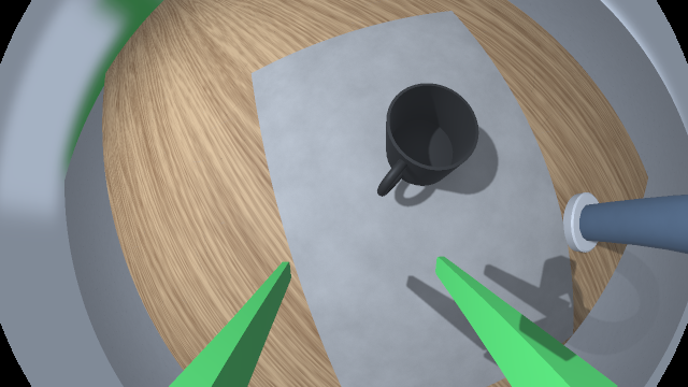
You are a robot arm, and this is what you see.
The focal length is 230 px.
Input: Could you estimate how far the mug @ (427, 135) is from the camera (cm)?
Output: approximately 27.1 centimetres
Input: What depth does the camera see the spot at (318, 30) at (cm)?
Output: approximately 33.1 centimetres
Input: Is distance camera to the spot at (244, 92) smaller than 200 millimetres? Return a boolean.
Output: false
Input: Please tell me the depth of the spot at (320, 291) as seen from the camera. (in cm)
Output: approximately 27.4 centimetres
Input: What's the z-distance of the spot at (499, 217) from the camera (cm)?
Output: approximately 24.6 centimetres
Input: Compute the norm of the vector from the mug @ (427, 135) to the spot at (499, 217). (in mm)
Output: approximately 142 millimetres
